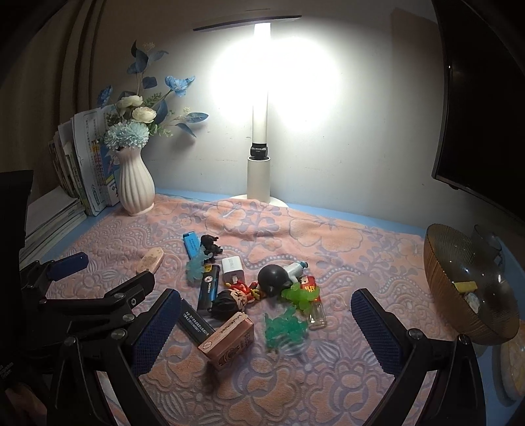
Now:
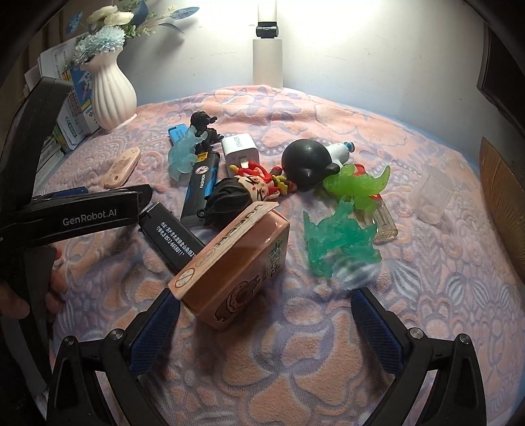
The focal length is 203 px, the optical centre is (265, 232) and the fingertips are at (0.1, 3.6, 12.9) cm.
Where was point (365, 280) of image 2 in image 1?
[298, 351]
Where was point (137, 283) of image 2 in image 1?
[167, 346]
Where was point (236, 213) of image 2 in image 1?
[229, 314]
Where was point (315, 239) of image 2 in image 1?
[271, 328]
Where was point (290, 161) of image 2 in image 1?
[261, 280]
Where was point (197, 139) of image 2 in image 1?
[205, 256]
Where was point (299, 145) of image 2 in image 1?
[268, 270]
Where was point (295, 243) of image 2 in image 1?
[260, 329]
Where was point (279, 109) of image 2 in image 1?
[262, 228]
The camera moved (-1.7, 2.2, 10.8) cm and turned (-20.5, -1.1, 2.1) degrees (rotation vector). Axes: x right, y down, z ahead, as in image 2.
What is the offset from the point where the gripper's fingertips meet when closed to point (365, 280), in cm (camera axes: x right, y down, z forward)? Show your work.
Same point in image 1: (298, 351)
Lens distortion: large, but it has little effect on this depth
Without the rotation = (298, 351) rotated by (20.5, 1.1, -2.1) degrees = (300, 266)
Disparity in x = 300 - 365 = -65 px
Pixels from centre = 300 - 265 = 35 px
Depth = (focal length * move right - pixels from centre * move ahead) / disparity = (203 * (-1.7) - 35 * 10.8) / (-65) = (-345.1 - 378) / (-65) = -723.1 / (-65) = 11.1 cm
Right of the camera: about 6.2 cm
Down from the camera: about 3.0 cm
From the fingertips = (right, down, depth) - fingertips = (6.2, 3.0, 11.1) - (0.1, 3.6, 12.9) = (6.1, -0.6, -1.8) cm
Between the fingers? no
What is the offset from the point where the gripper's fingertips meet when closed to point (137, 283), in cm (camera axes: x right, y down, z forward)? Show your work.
Same point in image 1: (167, 346)
Lens distortion: too large to triangulate
Depth by eye: about 11.0 cm
Right of the camera: about -8.3 cm
Down from the camera: about 3.3 cm
From the fingertips = (right, down, depth) - fingertips = (-8.3, 3.3, 11.0) - (0.1, 3.6, 12.9) = (-8.4, -0.3, -1.9) cm
Between the fingers? no
